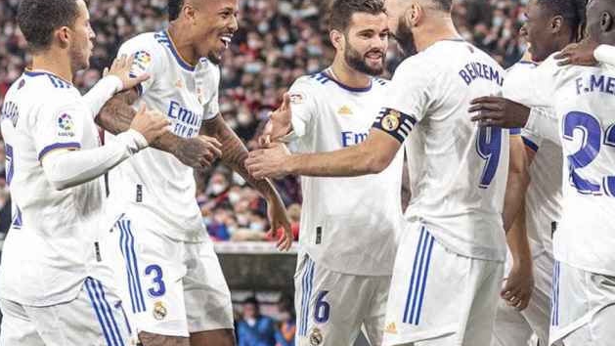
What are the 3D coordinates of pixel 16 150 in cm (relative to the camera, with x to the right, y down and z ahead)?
(-120, -9, 610)

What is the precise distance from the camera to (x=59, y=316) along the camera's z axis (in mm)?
5948

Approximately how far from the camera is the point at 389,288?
7.04 m

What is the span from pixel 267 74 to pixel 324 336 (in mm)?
16337

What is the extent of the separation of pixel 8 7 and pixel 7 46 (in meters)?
2.27

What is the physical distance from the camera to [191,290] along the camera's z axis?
725 cm

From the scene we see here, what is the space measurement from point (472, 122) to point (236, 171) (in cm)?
185

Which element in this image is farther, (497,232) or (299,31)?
(299,31)

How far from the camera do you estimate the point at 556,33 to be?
665 cm

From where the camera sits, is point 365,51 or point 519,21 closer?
point 365,51

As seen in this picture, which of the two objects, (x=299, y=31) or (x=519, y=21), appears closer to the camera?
(x=519, y=21)

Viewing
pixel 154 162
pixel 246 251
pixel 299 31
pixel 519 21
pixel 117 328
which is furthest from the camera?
pixel 299 31

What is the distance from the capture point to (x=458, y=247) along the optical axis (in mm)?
6364

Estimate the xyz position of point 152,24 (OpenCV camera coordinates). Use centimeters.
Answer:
(-307, -293, 2905)

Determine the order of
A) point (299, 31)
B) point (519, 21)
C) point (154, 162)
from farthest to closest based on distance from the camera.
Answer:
point (299, 31) > point (519, 21) > point (154, 162)

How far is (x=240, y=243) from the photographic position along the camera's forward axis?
51.9 feet

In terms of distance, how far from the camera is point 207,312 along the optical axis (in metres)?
7.26

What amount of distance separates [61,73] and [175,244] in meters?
1.28

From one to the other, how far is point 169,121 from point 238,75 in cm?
1816

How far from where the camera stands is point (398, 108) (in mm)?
6271

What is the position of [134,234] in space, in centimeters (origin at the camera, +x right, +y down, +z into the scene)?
(-84, 30, 712)

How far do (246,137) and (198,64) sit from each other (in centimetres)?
1420

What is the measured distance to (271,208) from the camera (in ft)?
25.8
